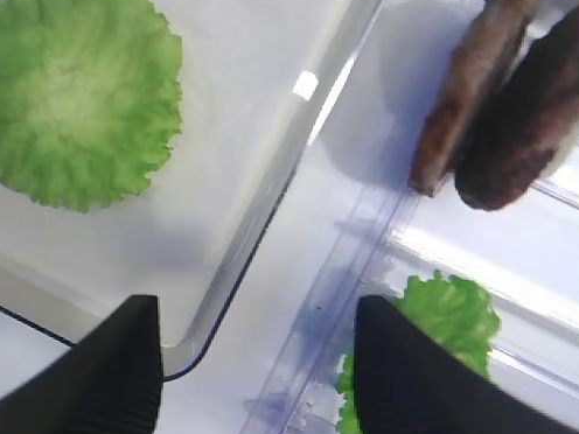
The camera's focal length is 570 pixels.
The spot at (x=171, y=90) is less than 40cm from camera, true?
yep
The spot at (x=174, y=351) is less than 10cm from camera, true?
nope
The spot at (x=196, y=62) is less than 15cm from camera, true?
nope
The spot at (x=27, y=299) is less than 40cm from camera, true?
yep
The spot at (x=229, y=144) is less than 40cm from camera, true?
yep
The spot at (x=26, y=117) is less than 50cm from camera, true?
yep
